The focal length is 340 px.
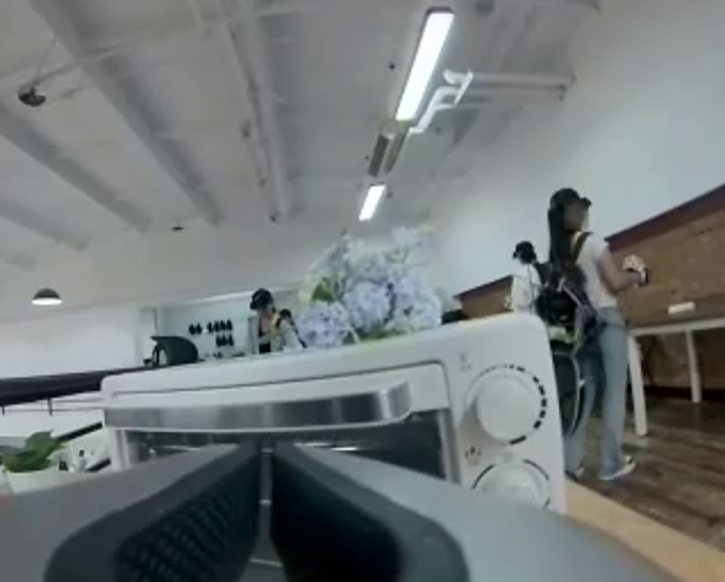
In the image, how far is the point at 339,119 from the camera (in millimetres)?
3827

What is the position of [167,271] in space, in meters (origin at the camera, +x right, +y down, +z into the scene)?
(-3.588, -0.344, 5.621)

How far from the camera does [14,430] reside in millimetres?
4435

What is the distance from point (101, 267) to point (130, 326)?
135.3cm

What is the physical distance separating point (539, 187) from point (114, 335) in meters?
6.949

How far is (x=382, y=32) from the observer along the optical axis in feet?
8.669

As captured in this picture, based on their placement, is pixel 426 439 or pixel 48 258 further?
pixel 48 258

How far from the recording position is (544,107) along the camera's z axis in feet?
10.814

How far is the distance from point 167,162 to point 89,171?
1261 millimetres

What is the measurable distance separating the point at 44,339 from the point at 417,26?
25.071ft

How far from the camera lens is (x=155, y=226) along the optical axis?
18.713 feet

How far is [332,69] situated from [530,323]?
3.540m

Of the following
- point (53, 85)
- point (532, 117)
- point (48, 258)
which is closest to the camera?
point (53, 85)

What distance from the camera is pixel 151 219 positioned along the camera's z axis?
18.260 feet

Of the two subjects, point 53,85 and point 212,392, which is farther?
point 53,85

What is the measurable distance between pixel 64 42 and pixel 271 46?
175.6 cm

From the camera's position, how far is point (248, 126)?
3.381m

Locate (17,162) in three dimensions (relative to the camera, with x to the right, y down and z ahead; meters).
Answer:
(-4.224, -1.638, 2.722)

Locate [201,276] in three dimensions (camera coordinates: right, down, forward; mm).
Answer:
(-2931, -260, 5770)

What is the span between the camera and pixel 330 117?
3.744m

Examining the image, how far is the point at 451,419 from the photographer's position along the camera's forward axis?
23.1cm

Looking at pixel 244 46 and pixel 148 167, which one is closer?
pixel 244 46

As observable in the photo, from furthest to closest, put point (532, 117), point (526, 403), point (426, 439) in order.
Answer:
point (532, 117), point (426, 439), point (526, 403)
